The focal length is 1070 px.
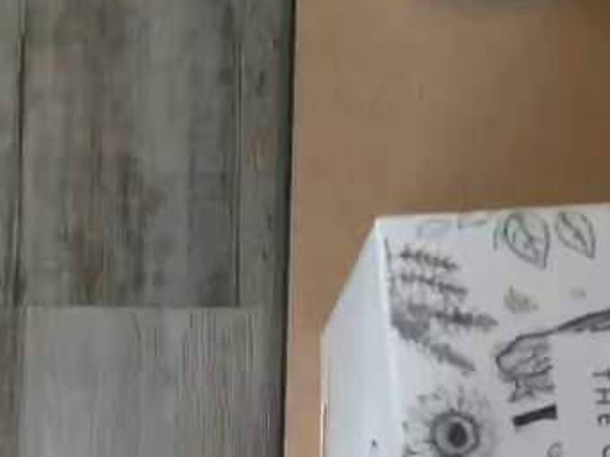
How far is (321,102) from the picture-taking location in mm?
368

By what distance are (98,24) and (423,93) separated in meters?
0.151

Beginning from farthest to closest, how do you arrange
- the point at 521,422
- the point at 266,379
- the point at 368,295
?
the point at 266,379 > the point at 368,295 > the point at 521,422

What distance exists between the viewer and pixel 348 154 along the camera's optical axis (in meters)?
0.364

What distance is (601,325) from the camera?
0.166 metres

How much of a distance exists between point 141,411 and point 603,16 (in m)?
0.223

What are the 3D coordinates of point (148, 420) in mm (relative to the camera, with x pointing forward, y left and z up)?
(413, 60, -74)

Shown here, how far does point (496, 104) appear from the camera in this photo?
369mm

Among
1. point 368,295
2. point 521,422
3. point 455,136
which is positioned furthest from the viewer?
point 455,136

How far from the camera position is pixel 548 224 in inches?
6.71

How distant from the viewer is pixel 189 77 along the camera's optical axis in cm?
44.4

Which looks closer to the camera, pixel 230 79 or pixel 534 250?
pixel 534 250

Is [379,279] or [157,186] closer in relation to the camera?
[379,279]

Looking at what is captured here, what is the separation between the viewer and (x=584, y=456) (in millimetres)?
161

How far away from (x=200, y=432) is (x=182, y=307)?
0.049 m

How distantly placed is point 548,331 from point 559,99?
0.219 meters

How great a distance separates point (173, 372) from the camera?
41.7 centimetres

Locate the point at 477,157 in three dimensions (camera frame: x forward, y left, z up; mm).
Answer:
(365, -58, 24)

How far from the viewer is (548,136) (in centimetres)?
36.7

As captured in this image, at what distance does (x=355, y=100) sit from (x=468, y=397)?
21.6cm

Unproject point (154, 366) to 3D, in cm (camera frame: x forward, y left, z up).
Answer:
(41.7, 5.9, -5.4)

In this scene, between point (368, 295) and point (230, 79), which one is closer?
point (368, 295)
